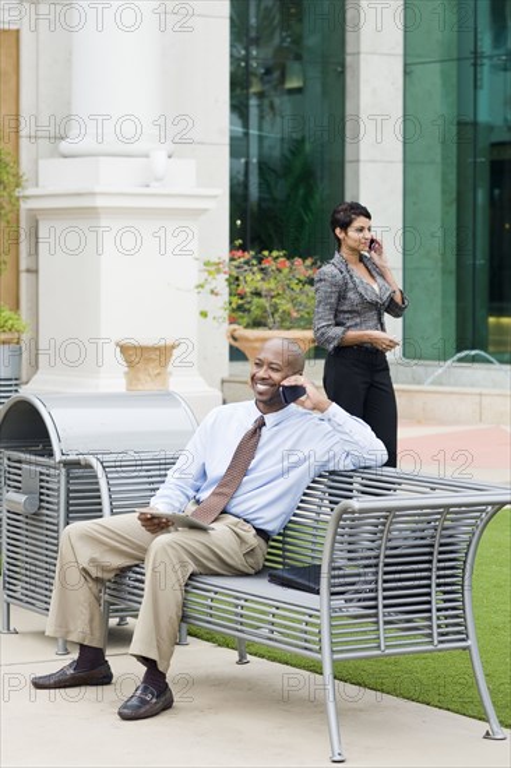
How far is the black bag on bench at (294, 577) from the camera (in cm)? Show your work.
Opposite edges: (268, 576), (320, 579)
Real size ≈ 19.1 cm
Size in pixels = √((320 − 268)² + (579 − 576)²) = 52 px
Focal length ≈ 3480 px
Distance from the camera = focal length × real size / size in pixels = 3480 × 19.1 / 52 = 1278.2 cm
